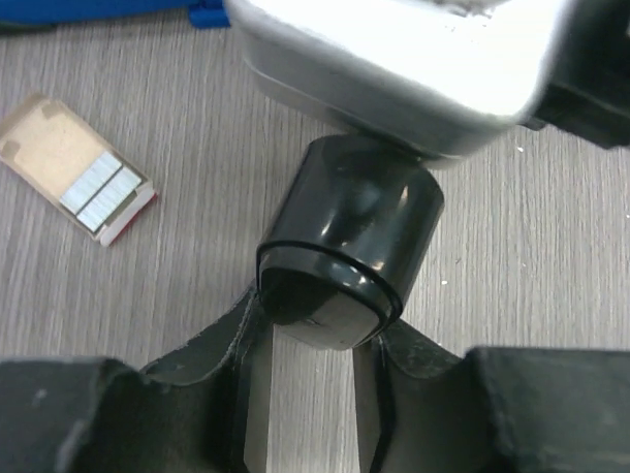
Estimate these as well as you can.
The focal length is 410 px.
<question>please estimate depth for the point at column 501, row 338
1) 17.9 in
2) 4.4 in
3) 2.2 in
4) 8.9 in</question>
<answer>4</answer>
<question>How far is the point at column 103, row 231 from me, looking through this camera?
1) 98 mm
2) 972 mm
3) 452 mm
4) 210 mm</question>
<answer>4</answer>
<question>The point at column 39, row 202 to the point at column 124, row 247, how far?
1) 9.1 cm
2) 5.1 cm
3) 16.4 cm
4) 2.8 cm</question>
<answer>2</answer>
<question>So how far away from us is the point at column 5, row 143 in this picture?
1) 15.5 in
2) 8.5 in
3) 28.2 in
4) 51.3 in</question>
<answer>2</answer>
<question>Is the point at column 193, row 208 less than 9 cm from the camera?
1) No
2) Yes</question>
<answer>1</answer>
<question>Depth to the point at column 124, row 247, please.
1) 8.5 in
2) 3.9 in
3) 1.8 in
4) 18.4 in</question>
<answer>1</answer>
